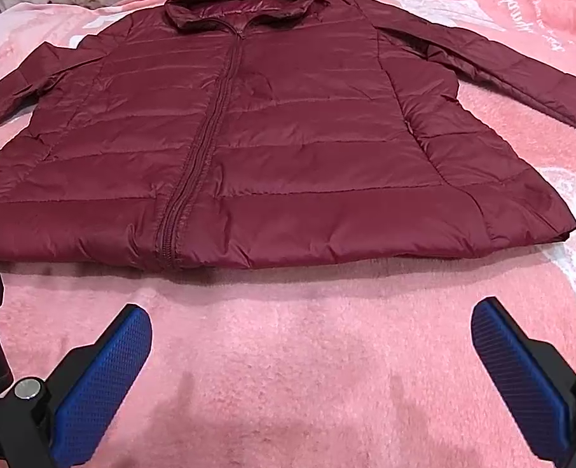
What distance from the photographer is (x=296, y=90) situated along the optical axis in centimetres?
37.1

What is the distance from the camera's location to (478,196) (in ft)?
0.802

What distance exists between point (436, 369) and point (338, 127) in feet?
0.687

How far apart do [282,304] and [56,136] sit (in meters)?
0.308

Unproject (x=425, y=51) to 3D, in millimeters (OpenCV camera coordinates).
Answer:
(175, -230, 436)

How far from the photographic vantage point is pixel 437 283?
0.233 metres

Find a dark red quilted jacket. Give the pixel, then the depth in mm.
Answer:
(233, 151), 298 mm

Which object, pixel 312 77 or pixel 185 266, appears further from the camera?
pixel 312 77

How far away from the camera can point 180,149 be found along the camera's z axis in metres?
0.306

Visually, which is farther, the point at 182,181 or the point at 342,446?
the point at 182,181

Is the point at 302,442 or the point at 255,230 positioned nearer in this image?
the point at 302,442

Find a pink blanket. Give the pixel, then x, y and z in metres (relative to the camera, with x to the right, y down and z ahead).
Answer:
[309,412], at (0.010, 0.092, 0.186)

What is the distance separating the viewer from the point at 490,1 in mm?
637

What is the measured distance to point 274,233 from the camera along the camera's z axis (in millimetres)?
228

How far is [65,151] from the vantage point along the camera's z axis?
1.058 feet

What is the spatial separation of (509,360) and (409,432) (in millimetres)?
113

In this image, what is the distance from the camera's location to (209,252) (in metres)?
0.221

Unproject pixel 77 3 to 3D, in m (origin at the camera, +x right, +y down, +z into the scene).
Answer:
(-0.485, -0.497, 0.674)

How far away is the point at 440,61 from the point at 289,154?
0.263 meters
